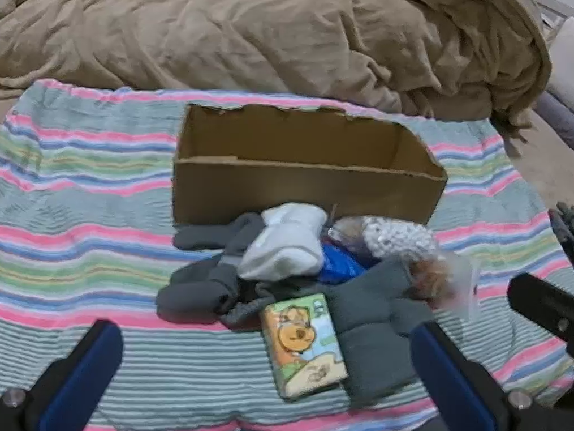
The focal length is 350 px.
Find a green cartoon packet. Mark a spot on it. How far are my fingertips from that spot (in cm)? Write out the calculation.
Where the fingertips would meet: at (263, 318), depth ≈ 13.1 cm
Green cartoon packet: at (303, 346), depth ≈ 21.9 cm
Ahead = object depth − fingertip depth = 21.9 − 13.1 = 8.8 cm
Right of the fingertips ≈ 2.7 cm
Down from the fingertips ≈ 4.3 cm
Total distance = √(ahead² + right² + down²) = √(8.8² + 2.7² + 4.3²) = 10.2 cm
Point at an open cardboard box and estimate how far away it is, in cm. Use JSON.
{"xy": [306, 190], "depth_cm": 29.3}
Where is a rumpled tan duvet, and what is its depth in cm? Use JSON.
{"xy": [244, 26], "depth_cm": 47.9}
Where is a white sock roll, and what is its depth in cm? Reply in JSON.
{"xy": [287, 241], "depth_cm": 24.1}
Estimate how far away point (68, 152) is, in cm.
37.5
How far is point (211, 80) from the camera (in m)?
0.502
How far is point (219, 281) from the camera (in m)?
0.243
